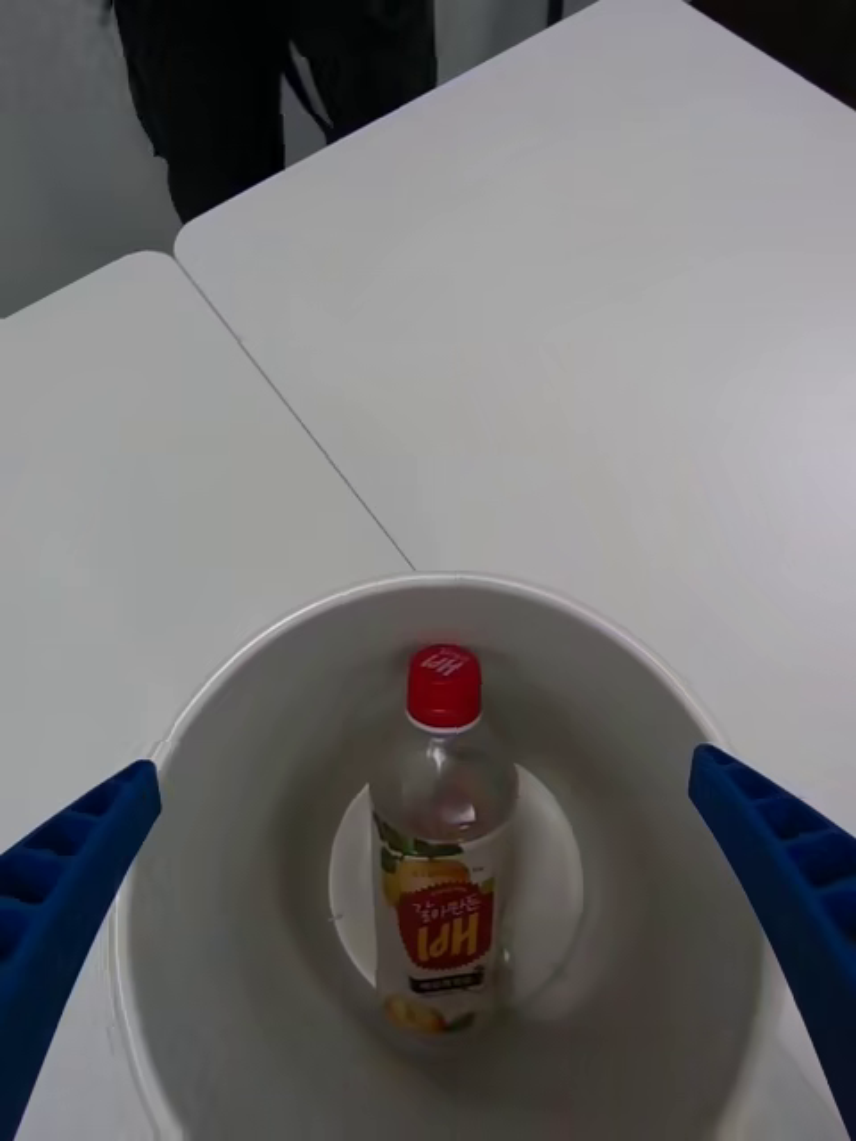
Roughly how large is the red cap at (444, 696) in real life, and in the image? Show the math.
True size ≈ 3.4 cm
Endpoints: (444, 646), (444, 728)
Size in the image = 728 - 646 = 82 px
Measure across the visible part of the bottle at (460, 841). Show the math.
True size ≈ 6.0 cm
Endpoints: (373, 841), (509, 841)
Size in the image = 509 - 373 = 136 px
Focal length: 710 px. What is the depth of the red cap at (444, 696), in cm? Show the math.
Depth = focal length * true size / size in the image = 710 * 3.4 / 82 = 29.4 cm
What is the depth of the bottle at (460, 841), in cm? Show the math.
Depth = focal length * true size / size in the image = 710 * 6.0 / 136 = 31.3 cm
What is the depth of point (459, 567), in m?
0.503
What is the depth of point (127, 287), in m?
0.632
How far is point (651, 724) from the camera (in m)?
0.261
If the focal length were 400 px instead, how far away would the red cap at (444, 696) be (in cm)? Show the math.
Depth = focal length * true size / size in the image = 400 * 3.4 / 82 = 16.6 cm
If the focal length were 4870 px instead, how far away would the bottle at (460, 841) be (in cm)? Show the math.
Depth = focal length * true size / size in the image = 4870 * 6.0 / 136 = 214.9 cm
